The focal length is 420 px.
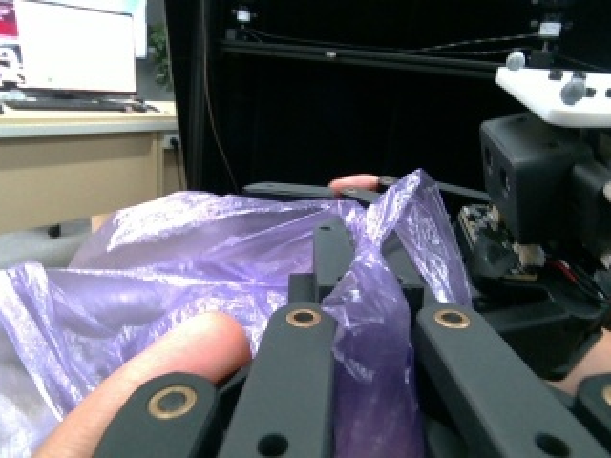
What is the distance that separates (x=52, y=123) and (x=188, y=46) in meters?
0.569

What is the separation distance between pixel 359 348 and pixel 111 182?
76.12 inches

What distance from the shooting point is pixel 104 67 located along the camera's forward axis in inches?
75.49

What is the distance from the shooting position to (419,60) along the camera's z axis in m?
1.055

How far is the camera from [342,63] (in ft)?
3.871

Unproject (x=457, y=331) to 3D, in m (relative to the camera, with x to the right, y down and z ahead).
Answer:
(0.026, 0.017, 0.070)

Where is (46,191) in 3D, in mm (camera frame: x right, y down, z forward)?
(-979, -141, 1583)

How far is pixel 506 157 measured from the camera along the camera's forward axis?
14.2 cm

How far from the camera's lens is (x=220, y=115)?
4.985 feet

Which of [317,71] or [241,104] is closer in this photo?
[317,71]

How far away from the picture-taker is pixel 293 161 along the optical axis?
1.443 meters

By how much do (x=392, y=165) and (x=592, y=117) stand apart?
3.671 feet

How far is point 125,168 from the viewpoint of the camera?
1836mm

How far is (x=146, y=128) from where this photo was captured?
6.043ft

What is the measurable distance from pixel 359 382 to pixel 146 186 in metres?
2.037

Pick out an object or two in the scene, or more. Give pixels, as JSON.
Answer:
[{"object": "bag", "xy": [369, 287]}]

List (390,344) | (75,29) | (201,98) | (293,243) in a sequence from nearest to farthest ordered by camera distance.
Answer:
(390,344), (293,243), (201,98), (75,29)

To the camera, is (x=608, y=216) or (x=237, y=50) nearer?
(x=608, y=216)
